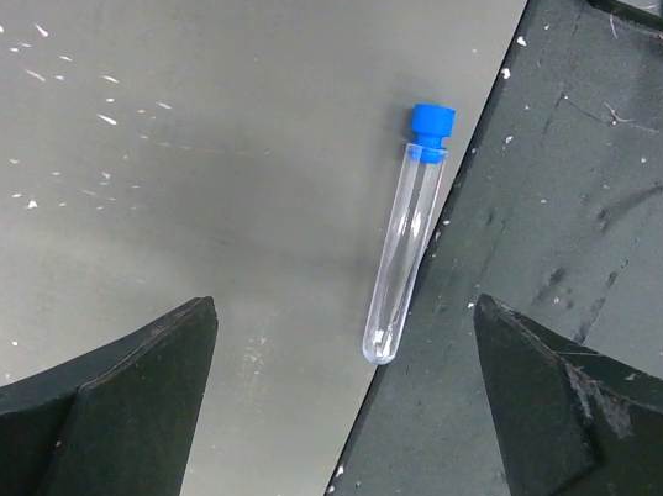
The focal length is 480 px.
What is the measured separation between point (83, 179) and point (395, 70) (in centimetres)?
11.1

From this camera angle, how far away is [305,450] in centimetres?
18.8

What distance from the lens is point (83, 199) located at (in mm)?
167

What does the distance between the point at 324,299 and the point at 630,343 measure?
110 mm

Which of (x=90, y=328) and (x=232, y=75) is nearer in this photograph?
(x=232, y=75)

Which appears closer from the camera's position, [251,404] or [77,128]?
[77,128]

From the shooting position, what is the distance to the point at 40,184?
16.6 cm

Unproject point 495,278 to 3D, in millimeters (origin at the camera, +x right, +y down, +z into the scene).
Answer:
(57, 10, 166)

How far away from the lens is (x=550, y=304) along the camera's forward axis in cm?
16.6

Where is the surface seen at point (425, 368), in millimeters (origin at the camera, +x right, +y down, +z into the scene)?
(34, 44, 175)

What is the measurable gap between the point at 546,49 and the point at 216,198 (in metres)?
0.116

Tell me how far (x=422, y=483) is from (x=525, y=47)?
16.1 cm

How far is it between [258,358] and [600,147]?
138 mm

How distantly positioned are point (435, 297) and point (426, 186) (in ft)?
0.129

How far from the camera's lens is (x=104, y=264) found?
172 millimetres

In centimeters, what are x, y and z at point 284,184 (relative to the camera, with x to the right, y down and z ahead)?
(-1.6, -2.1, 16.2)

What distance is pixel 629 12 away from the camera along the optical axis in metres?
0.139

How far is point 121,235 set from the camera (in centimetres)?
16.9

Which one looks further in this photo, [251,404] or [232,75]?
[251,404]

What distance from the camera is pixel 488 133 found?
154 millimetres

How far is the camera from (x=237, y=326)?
0.578 ft
